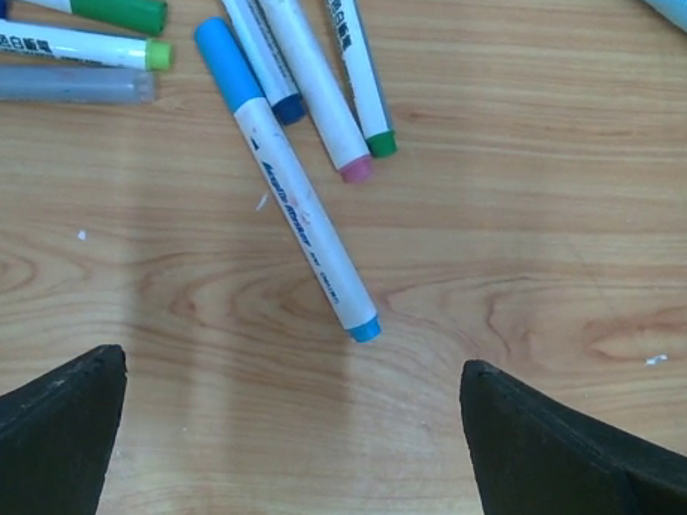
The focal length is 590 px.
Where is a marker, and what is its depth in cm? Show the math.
Location: (292, 190)
Opposite edges: (205, 23), (370, 339)
Size in pixels = √((370 − 205)² + (339 − 23)²) = 356 px
Real size ≈ 12.2 cm
Depth = focal length × real size ÷ size in pixels = 590 × 12.2 ÷ 356 = 20.2 cm
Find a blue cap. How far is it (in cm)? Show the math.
Location: (222, 56)
Opposite edges: (205, 21), (246, 101)
Size in pixels = √((246 − 205)² + (101 − 21)²) = 90 px
Real size ≈ 3.0 cm
Depth = focal length × real size ÷ size in pixels = 590 × 3.0 ÷ 90 = 19.7 cm
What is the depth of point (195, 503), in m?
0.213
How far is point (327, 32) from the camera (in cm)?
21.0
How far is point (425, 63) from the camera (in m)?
0.214
